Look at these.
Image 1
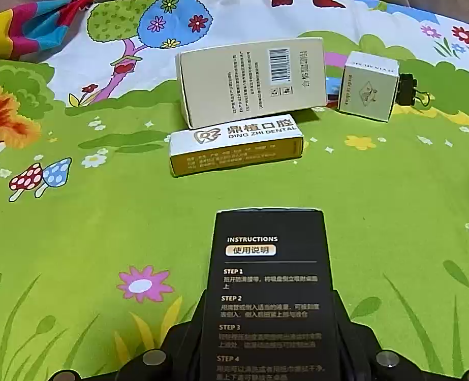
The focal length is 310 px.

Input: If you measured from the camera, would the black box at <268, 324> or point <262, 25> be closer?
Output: The black box at <268, 324>, it seems.
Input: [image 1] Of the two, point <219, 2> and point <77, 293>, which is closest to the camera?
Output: Point <77, 293> is nearer the lens.
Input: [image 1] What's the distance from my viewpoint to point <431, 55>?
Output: Maybe 30.2 centimetres.
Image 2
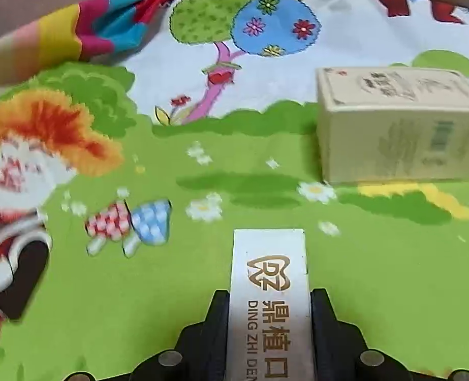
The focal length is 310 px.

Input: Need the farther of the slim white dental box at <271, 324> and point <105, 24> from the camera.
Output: Farther: point <105, 24>
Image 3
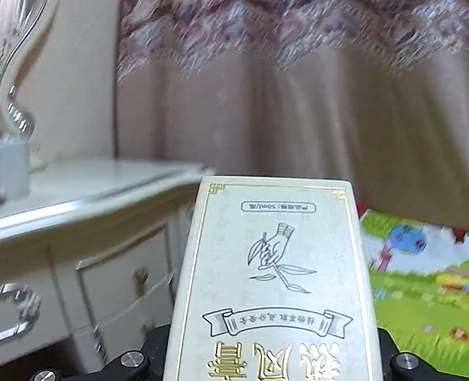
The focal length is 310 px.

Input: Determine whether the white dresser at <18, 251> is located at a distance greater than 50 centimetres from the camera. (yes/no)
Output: No
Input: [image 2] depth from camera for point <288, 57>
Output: Estimated at 30.9 centimetres.
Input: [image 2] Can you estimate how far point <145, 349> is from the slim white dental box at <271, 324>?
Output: roughly 6.2 centimetres
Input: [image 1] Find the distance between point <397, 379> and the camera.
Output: Close to 6.2 centimetres.
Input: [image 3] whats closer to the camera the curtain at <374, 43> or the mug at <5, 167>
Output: The closer one is the mug.
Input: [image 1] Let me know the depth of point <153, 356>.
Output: It's roughly 7.8 centimetres from the lens.
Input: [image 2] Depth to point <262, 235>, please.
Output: Roughly 13.2 centimetres from the viewpoint.
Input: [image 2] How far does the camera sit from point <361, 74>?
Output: Depth: 15.8 centimetres.
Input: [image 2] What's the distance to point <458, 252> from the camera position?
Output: Estimated at 12.2 centimetres.
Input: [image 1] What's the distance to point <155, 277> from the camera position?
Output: Maybe 14.1 centimetres.
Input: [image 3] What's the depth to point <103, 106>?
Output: It's 90.9 centimetres away.
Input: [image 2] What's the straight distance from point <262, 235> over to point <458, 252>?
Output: That's roughly 9.7 centimetres.
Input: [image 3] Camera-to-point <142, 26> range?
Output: 82.6 centimetres from the camera.
